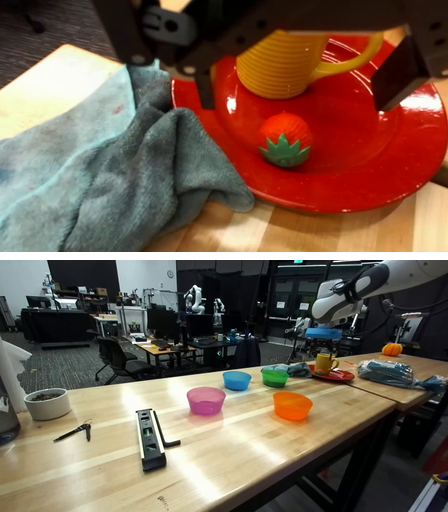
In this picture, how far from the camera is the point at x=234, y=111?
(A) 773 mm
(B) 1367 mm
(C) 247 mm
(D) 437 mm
C

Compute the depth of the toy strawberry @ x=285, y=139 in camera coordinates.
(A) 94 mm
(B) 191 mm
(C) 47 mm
B

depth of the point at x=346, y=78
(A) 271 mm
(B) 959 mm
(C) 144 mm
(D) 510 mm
A

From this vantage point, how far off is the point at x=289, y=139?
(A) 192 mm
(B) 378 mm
A

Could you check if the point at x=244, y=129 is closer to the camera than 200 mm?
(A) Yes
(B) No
B

